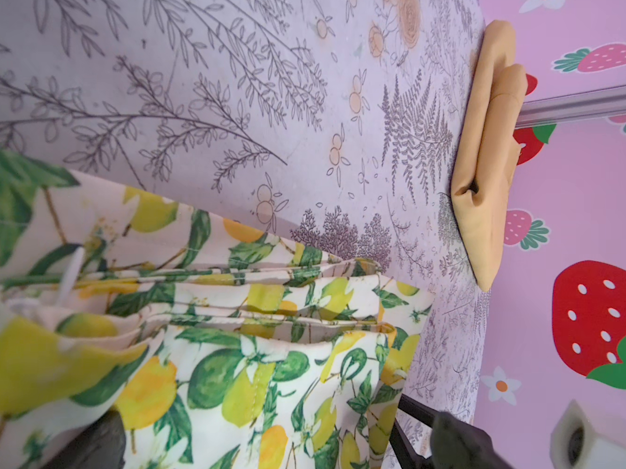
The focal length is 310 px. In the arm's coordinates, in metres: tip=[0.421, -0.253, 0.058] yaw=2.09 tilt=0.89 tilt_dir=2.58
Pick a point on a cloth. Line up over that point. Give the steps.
Cloth: pixel (489, 148)
Going straight down, the gripper lands at: (200, 372)
Error right in the image ≈ 0.325 m
Error up in the image ≈ 0.119 m
Image right, in the arm's axes = (cos(yaw), sin(yaw)) = (cos(2.09), sin(2.09)) = (-0.496, 0.868)
Image up, in the arm's axes = (-sin(yaw), cos(yaw)) = (-0.868, -0.496)
Move = error right * image right + error up * image up = 0.325 * (-0.496, 0.868) + 0.119 * (-0.868, -0.496) = (-0.264, 0.223) m
Target = tip + move = (0.421, -0.253) + (-0.264, 0.223) = (0.157, -0.030) m
Length of the move = sqrt((-0.264)^2 + 0.223^2) = 0.346 m
Lined up to begin with (within 0.02 m)? 0.346 >= 0.02, so no
